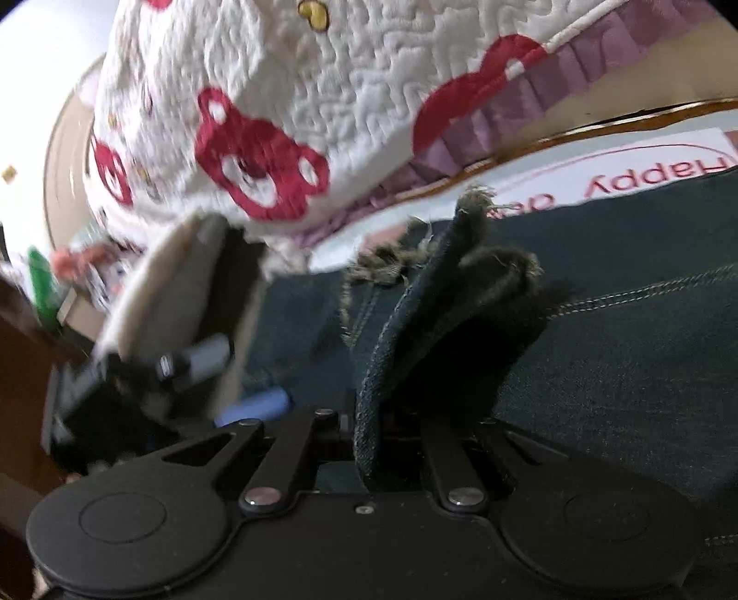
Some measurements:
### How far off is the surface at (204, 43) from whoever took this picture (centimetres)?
29.9 cm

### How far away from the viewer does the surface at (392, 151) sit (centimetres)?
38.0 cm

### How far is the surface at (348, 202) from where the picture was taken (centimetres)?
48.1 cm

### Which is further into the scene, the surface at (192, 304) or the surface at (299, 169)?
the surface at (299, 169)

